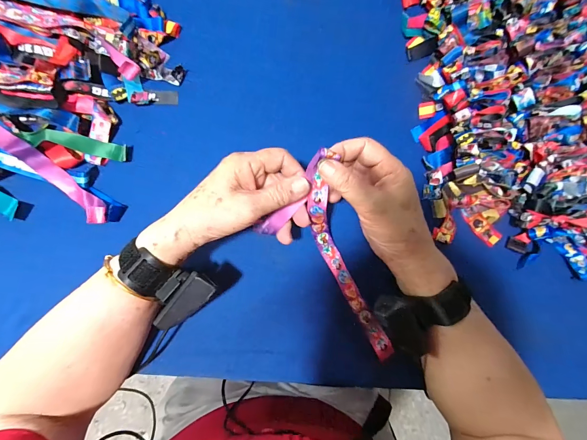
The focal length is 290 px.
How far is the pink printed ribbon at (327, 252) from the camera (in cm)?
32.4
